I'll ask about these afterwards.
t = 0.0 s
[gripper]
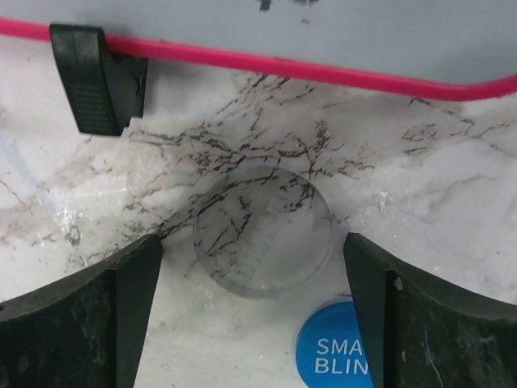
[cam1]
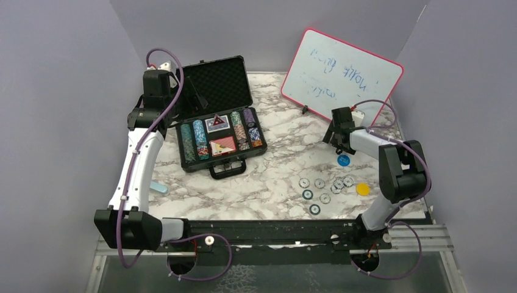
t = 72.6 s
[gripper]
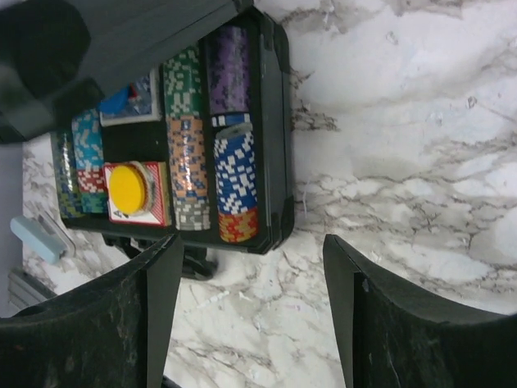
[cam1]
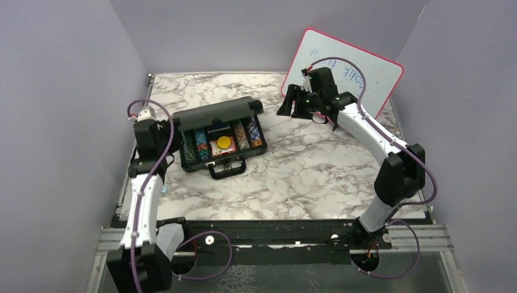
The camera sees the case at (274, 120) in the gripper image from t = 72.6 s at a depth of 12.0 in.
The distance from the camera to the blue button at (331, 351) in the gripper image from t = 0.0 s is 6.2 in.
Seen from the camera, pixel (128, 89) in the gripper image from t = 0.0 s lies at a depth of 4.4 in.
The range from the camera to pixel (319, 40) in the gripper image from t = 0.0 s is 3.6 in.
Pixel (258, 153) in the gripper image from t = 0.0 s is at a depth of 5.7 in.
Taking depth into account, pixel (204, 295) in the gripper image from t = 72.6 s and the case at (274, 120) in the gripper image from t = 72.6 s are 9.4 in apart.
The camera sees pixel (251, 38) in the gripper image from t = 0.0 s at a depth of 3.7 in.
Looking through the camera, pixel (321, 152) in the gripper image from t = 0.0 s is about 5.7 in away.
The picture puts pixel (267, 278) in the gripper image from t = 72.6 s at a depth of 14.8 in.
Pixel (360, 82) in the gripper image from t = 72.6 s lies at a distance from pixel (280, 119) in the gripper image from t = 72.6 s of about 2.9 in.
